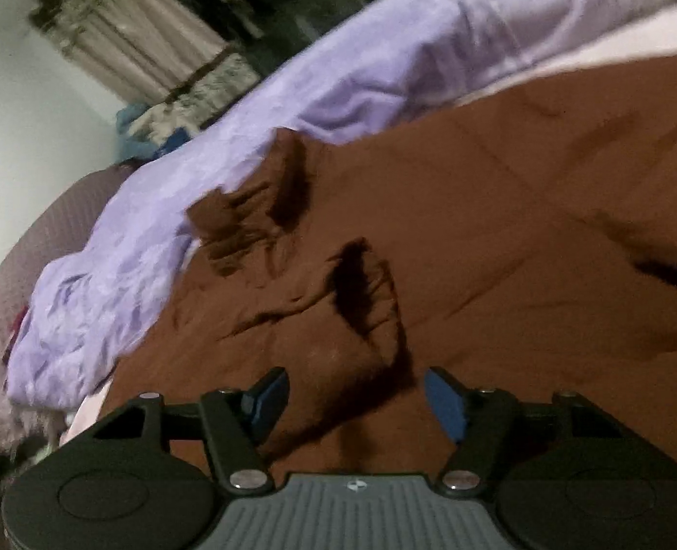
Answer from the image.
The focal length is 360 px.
I need the actual distance from the spot at x=457, y=469 to the spot at x=150, y=114, not the on-screen one. I need it in m.
=> about 2.712m
which is deeper the spot at x=150, y=114 or the spot at x=223, y=444
=> the spot at x=150, y=114
Distance of the spot at x=623, y=150 from the lens, in m?
=> about 0.130m
